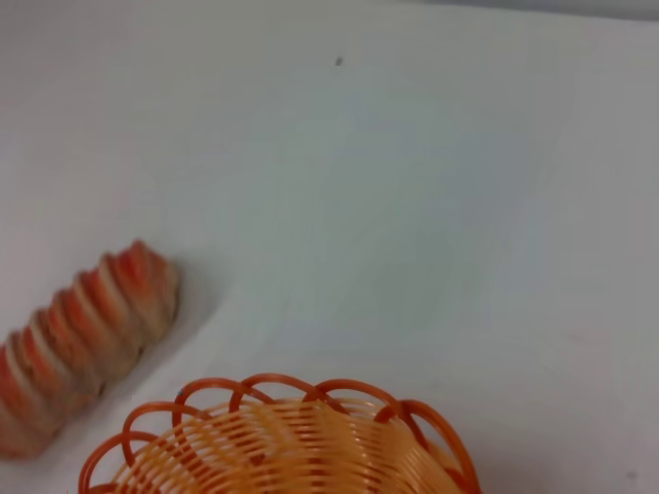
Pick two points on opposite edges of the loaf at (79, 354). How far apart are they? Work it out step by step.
Real size ≈ 6.1 cm
Edge pixels: (38, 308), (108, 386)
Apparent size = √((108 − 38)² + (386 − 308)²) = 105 px
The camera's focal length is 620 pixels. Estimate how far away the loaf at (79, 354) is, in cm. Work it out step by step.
Distance from the camera = focal length × real size ÷ apparent size = 620 × 6.1 ÷ 105 = 36.0 cm
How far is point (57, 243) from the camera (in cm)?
43.9
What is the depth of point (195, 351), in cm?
33.6
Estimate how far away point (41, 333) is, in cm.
33.5
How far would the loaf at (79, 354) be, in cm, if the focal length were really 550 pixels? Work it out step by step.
Distance from the camera = focal length × real size ÷ apparent size = 550 × 6.1 ÷ 105 = 32.0 cm
